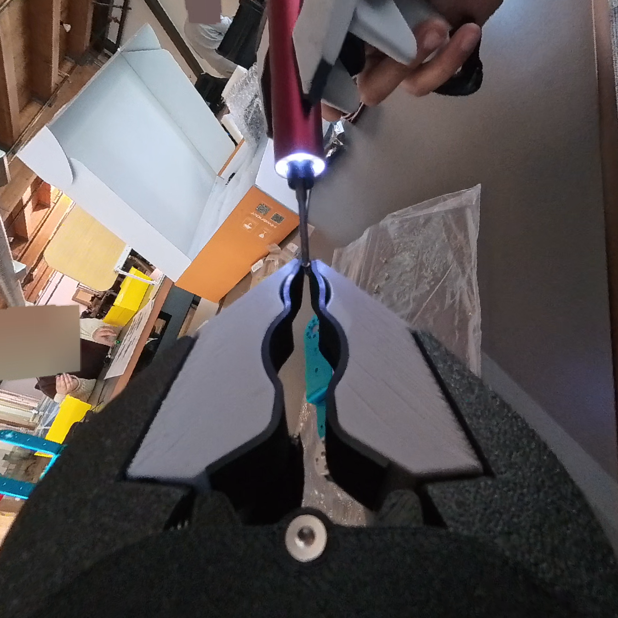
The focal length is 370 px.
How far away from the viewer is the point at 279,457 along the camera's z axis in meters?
0.073

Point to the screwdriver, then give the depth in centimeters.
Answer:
[290, 0], 14.6 centimeters

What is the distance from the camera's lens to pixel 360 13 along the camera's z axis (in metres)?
0.146

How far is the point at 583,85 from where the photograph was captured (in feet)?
0.758

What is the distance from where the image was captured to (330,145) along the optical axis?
522mm

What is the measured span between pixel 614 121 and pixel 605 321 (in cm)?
13.0

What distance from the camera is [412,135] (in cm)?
37.8

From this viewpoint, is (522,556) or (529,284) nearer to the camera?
(522,556)

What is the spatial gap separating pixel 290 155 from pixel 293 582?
127mm

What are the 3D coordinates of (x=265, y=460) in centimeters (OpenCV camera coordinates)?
(-0.8, 2.8, 7.1)

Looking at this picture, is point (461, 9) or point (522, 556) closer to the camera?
point (522, 556)

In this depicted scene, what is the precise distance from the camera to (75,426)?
1276 millimetres

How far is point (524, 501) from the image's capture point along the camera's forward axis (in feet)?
0.199

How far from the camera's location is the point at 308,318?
1.284 ft

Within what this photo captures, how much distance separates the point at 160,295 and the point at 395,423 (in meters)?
1.402

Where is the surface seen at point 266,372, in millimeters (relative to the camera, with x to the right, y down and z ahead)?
(-9, 14, 84)

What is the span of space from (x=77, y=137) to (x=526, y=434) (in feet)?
2.241
